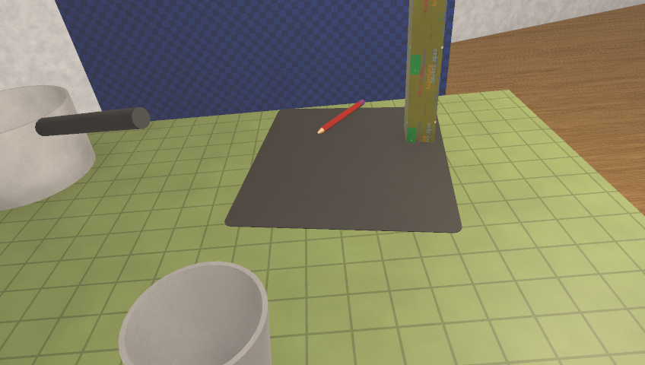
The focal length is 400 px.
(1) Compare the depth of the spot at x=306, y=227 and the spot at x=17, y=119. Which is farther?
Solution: It would be the spot at x=17, y=119.
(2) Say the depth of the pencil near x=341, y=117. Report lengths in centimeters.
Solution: I'd estimate 61.3 cm.
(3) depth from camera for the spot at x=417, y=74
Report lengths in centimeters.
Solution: Approximately 49.3 cm.
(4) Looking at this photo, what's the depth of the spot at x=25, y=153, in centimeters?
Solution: Maybe 47.5 cm.
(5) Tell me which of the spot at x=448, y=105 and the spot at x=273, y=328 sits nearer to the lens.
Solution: Going with the spot at x=273, y=328.
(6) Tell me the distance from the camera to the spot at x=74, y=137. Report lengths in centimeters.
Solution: 52.8 cm or so.
